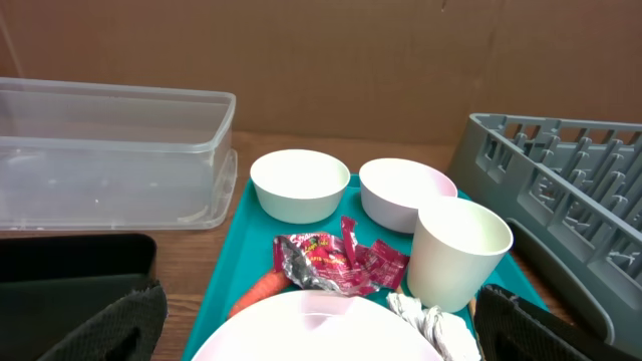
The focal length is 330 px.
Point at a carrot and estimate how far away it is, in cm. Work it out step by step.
Position in the image: (273, 282)
Edge pixels: (227, 316), (284, 274)
Size in pixels = sqrt((284 - 227)**2 + (316 - 274)**2) = 71 px
Real size ~ 5.7 cm
Depth = focal length * real size / size in pixels = 330 * 5.7 / 71 = 26.5 cm
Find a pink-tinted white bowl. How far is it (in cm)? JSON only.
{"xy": [402, 182], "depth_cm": 44.2}
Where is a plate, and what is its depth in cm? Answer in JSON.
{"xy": [304, 325], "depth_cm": 26.1}
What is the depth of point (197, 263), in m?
0.321
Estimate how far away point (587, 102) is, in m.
0.611
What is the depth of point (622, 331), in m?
0.261
